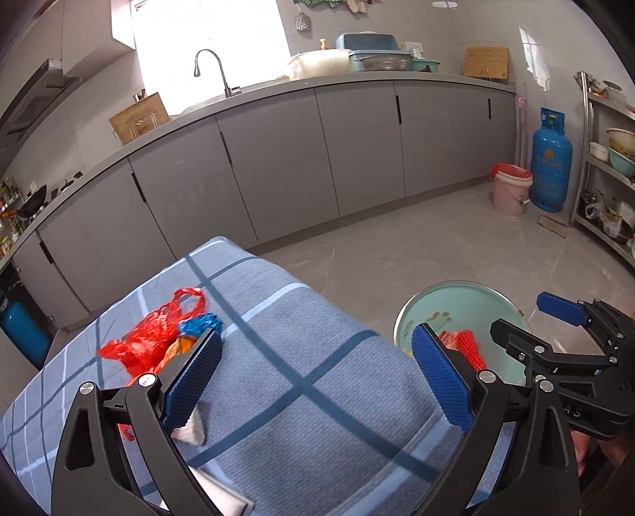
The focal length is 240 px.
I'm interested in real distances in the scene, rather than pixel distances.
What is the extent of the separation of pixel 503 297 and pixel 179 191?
1.139 metres

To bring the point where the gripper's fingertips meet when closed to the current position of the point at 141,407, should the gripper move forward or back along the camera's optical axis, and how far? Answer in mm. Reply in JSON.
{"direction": "back", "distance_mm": 79}

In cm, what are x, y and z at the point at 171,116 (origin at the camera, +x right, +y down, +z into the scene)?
(-87.7, -88.3, 111.8)

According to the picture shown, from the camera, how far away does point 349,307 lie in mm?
887

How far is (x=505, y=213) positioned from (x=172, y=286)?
5.109 feet

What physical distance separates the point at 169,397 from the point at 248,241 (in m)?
1.138

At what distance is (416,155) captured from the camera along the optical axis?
1158mm

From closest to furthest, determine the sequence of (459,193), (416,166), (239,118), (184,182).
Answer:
(239,118) < (184,182) < (416,166) < (459,193)

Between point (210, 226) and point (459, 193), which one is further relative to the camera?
point (459, 193)

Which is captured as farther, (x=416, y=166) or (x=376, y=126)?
(x=416, y=166)

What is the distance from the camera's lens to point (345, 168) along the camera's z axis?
110.1cm

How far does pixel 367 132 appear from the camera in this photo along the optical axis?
3.351 feet

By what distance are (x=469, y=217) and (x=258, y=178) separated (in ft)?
3.681

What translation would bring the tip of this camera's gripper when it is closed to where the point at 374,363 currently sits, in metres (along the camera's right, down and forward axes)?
(0.048, 0.048, 0.051)

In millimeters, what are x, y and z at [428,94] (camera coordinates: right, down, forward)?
(600, -871, 969)

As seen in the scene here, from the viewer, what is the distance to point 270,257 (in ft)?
4.015

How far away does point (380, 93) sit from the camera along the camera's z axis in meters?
0.925

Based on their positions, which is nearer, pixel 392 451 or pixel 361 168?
pixel 392 451

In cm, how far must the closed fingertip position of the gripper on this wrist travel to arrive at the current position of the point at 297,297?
13.2

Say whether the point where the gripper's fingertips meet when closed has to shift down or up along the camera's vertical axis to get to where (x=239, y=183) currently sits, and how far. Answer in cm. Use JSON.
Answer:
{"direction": "up", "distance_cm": 36.8}

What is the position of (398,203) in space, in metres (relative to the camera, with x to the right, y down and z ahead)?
(0.474, -0.323, 1.310)

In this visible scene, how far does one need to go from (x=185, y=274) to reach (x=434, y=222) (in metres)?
1.205

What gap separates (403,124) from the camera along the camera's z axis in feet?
3.415

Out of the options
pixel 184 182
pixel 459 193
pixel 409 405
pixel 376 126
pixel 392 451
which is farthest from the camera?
pixel 459 193

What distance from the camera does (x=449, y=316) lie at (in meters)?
0.390

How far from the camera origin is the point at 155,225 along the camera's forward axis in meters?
0.957

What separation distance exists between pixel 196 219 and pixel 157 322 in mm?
907
